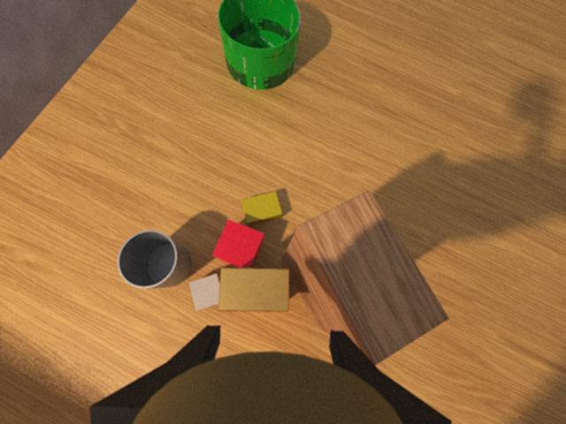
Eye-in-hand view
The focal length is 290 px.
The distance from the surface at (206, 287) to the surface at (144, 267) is 8.6 cm.
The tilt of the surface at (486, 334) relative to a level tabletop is 0°.
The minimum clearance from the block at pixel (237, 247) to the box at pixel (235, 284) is 0.4 cm.
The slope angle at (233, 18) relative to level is 90°.
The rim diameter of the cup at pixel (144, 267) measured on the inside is 5.5 cm.
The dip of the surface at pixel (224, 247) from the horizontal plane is 0°.
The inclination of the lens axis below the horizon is 75°.
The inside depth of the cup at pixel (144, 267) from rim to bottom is 6.9 cm.
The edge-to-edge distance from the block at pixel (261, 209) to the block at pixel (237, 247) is 0.9 cm.
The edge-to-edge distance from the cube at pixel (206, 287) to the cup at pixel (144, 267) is 1.2 cm.
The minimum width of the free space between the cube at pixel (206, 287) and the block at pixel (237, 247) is 1.7 cm.
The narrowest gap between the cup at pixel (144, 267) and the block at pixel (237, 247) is 3.1 cm.
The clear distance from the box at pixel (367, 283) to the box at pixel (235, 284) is 1.0 cm.
